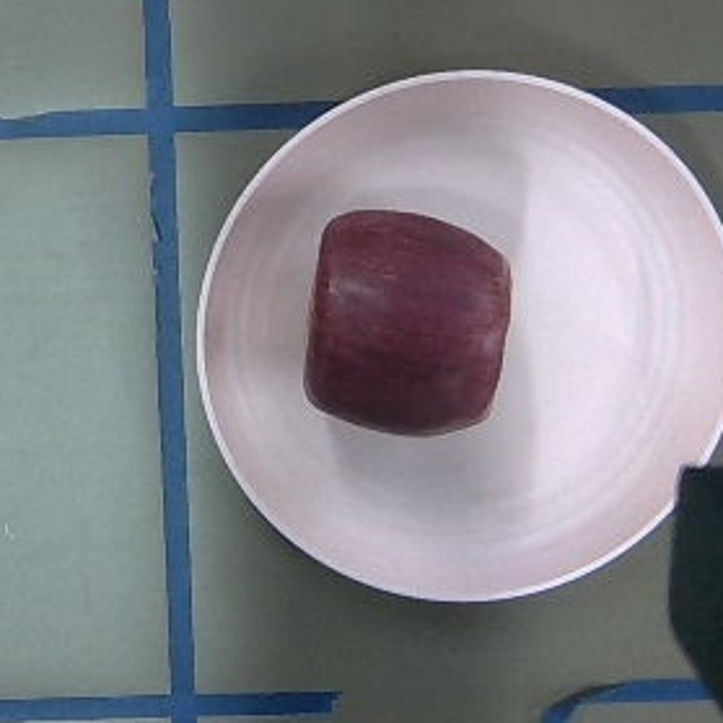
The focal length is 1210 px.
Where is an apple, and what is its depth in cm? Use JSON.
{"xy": [405, 325], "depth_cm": 38.4}
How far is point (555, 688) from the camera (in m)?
0.49
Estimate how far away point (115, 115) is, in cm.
45.9
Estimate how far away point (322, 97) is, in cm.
45.7
